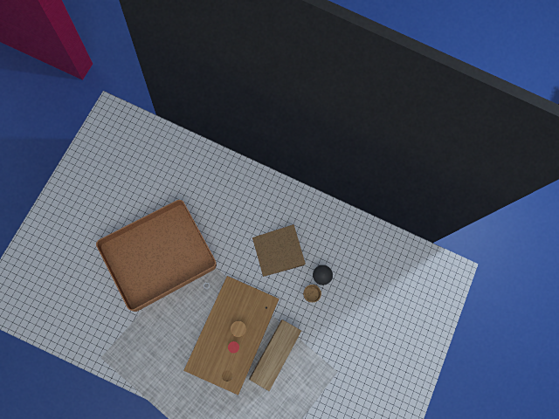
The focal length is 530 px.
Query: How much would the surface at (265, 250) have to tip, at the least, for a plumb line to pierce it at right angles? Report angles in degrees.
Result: ~16°.
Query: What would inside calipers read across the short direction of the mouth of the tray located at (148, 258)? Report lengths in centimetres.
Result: ~16 centimeters.
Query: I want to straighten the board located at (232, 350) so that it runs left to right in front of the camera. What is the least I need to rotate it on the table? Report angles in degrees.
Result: ~67°.
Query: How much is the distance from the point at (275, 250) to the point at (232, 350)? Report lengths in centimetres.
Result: ~22 centimeters.
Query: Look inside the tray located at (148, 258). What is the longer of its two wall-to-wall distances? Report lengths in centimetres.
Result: ~19 centimeters.
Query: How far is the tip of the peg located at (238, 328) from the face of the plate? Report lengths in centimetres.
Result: ~2 centimeters.
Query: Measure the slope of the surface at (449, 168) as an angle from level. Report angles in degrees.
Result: ~90°.
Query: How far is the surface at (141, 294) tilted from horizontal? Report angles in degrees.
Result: ~0°.
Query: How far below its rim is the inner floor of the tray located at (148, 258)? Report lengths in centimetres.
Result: ~4 centimeters.
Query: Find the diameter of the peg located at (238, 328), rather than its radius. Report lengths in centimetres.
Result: ~3 centimeters.
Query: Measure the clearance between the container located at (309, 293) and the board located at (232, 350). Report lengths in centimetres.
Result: ~5 centimeters.
